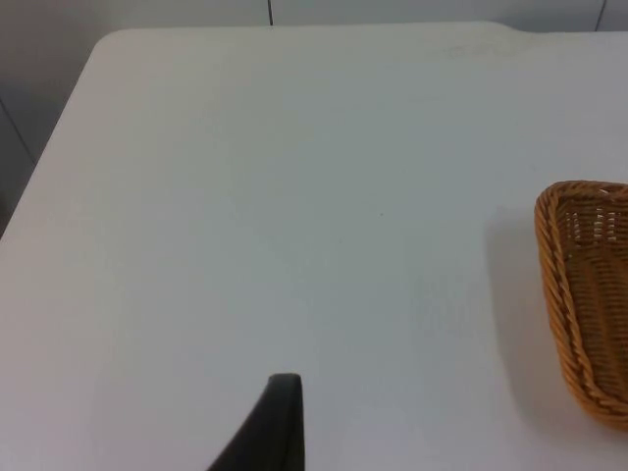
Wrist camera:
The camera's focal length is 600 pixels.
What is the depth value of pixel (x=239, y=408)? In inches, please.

16.9 in

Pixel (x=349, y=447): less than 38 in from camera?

yep

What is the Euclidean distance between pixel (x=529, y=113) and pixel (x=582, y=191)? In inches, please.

7.8 in

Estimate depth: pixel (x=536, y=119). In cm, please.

63.4 cm

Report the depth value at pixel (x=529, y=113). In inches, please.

25.2 in

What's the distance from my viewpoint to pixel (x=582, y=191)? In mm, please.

470 mm

